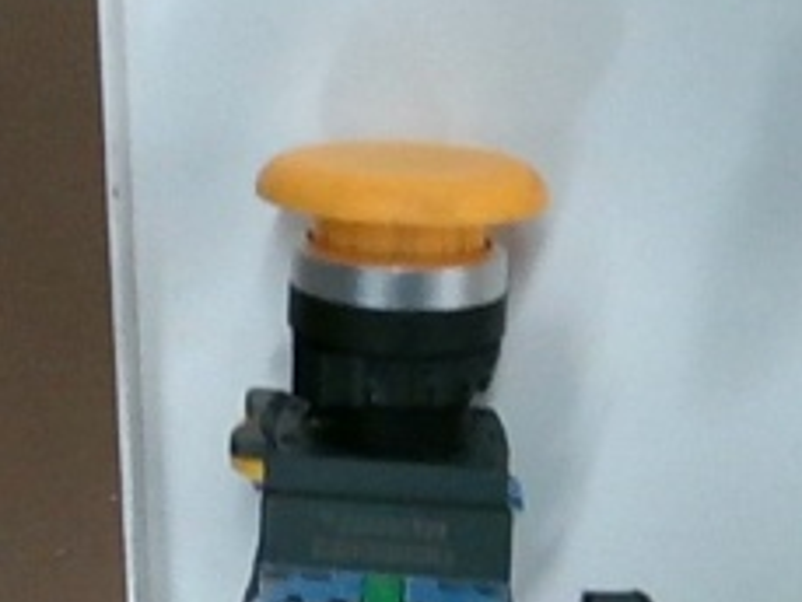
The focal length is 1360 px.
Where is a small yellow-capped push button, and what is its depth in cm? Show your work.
Position in the image: (386, 197)
Endpoints: (274, 203), (544, 203)
Apparent size = 544 - 274 = 270 px
True size ≈ 3.9 cm
Depth = focal length × true size / apparent size = 1360 × 3.9 / 270 = 19.6 cm
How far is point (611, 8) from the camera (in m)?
0.208
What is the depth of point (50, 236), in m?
0.431
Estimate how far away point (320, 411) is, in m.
0.197
